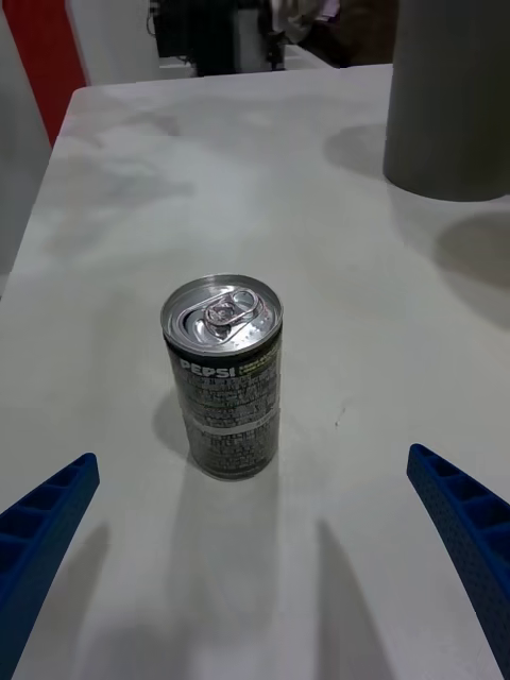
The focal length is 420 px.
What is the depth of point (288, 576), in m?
0.19
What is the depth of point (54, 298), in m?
0.35
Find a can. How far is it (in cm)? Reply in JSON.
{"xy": [223, 392], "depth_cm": 17.5}
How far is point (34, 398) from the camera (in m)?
0.27
